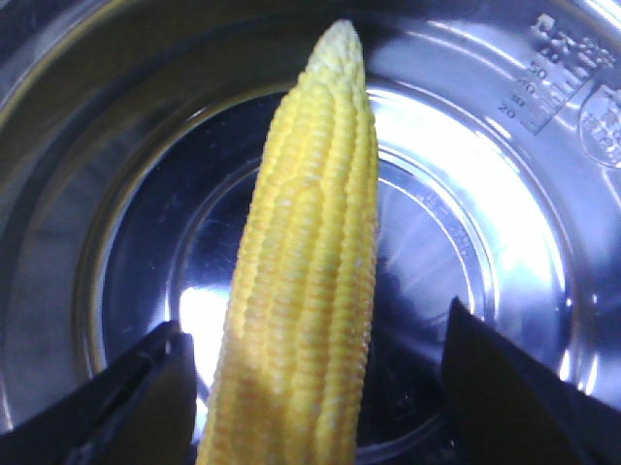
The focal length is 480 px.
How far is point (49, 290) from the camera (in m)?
0.171
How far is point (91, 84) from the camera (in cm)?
15.3
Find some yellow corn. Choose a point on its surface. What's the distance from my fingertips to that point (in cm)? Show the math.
Where the fingertips would meet: at (319, 352), depth ≈ 11.7 cm
Yellow corn: at (310, 263), depth ≈ 12.6 cm
Forward = object depth − fingertip depth = 12.6 − 11.7 = 0.9 cm
Right of the fingertips ≈ -0.2 cm
Down from the fingertips ≈ -2.1 cm
Distance = √(forward² + right² + down²) = √(0.9² + (-0.2)² + (-2.1)²) = 2.3 cm
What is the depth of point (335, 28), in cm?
16.0
